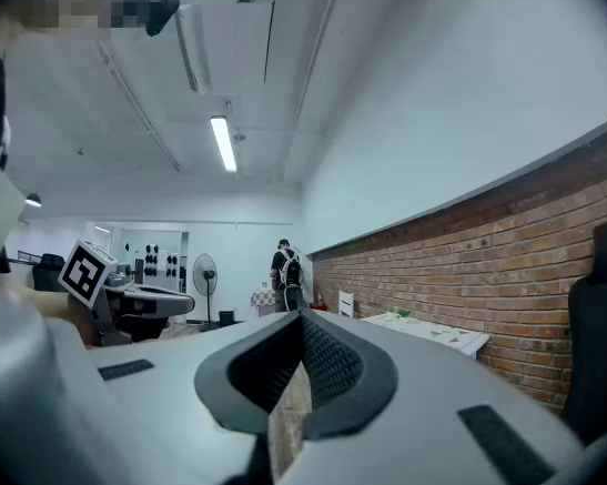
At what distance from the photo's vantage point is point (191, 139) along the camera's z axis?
2.350 m

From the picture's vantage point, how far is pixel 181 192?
10.376 feet

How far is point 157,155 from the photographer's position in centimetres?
268.7

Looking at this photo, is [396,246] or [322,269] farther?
[322,269]

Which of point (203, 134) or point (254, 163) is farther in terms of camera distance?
point (254, 163)

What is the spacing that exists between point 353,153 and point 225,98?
1920mm

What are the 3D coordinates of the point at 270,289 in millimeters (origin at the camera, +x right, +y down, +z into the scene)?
(-602, 850, 2981)

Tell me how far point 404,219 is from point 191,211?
3796 millimetres

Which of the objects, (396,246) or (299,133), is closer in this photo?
(396,246)

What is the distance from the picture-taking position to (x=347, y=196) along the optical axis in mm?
1676

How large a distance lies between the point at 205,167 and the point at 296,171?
2.029 meters

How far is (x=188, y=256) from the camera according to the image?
3.026 metres

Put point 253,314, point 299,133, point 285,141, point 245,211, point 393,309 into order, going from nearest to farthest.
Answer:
point 393,309
point 299,133
point 285,141
point 253,314
point 245,211

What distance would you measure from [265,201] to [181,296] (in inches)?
140.14

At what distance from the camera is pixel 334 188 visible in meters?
1.990

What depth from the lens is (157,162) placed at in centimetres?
289.3

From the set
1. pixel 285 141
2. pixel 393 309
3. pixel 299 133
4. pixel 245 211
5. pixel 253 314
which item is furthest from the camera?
pixel 245 211

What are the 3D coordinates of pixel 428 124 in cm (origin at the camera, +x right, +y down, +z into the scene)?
(69.7, -63.9, 67.1)

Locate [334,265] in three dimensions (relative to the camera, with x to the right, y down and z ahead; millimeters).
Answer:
(442, 334, 2365)

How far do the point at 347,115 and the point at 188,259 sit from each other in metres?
3.642

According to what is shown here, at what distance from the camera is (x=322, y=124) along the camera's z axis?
7.042ft

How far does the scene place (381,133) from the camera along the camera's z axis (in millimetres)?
1074

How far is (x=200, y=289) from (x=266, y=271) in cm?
133.7
